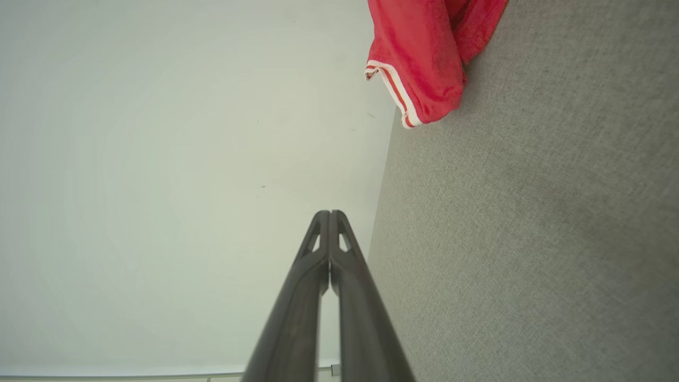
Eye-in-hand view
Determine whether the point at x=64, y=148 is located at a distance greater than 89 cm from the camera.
nope

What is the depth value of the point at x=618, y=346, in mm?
Roughly 96 mm.

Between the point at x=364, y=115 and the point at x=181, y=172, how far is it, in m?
approx 0.414 m

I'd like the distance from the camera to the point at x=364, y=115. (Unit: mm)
The camera is 541 mm from the point at x=364, y=115.

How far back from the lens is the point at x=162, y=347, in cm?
Its depth is about 83.2 cm.

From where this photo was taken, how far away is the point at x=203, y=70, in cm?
It's roughly 48.1 cm from the lens.

